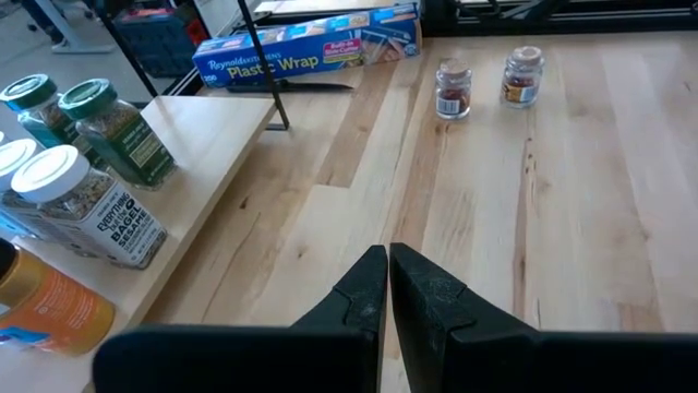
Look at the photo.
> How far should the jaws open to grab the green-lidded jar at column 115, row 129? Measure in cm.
5 cm
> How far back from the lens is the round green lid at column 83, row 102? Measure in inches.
12 in
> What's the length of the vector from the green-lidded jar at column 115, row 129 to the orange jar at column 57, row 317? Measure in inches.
7 in
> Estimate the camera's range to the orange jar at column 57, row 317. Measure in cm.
24 cm
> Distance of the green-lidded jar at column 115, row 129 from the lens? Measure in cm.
32 cm
